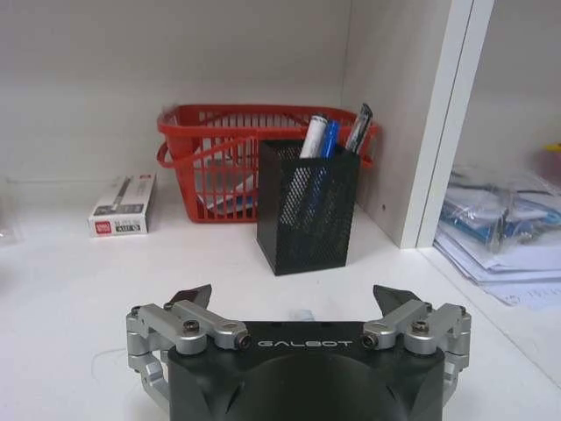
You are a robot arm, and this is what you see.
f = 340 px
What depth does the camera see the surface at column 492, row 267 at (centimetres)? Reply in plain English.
I'd say 31.5 cm.
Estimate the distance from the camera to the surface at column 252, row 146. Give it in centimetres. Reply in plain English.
I'd estimate 34.2 cm.
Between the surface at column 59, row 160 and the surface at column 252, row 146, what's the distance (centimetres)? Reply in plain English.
roughly 33.1 cm
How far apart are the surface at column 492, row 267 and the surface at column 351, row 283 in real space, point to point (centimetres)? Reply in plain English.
13.3 cm
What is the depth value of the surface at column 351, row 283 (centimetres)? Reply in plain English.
Its depth is about 30.6 cm.
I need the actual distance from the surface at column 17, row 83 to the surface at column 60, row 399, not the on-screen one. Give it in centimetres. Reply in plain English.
Around 43.8 cm, point to point.
